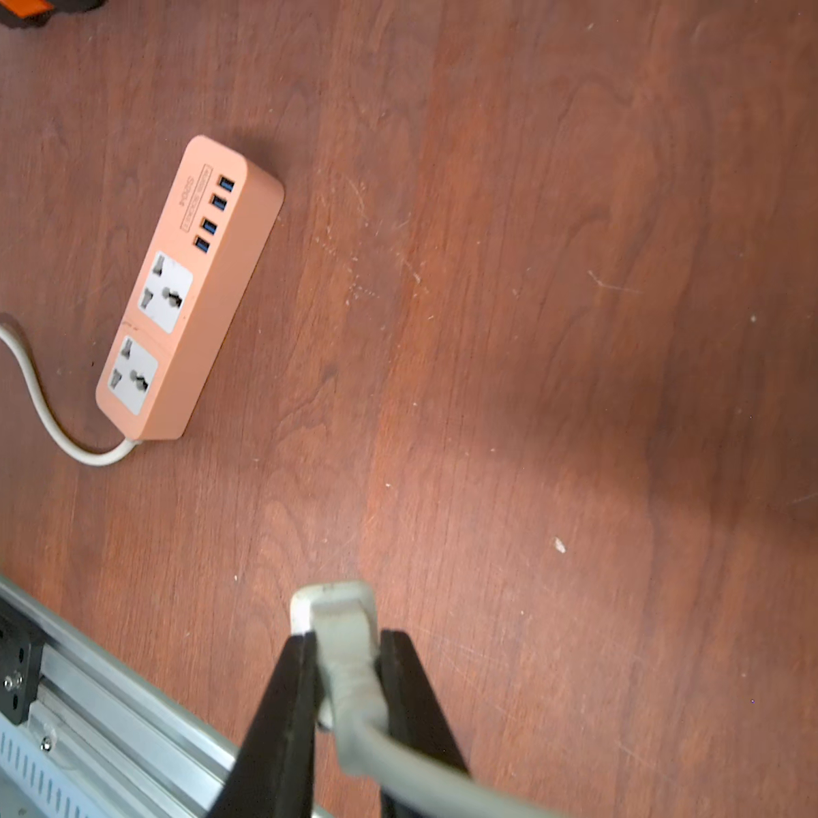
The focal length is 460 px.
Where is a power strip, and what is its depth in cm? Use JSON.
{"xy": [225, 200], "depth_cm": 23.5}
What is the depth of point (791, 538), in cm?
15.4
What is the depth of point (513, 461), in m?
0.195
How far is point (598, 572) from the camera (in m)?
0.180
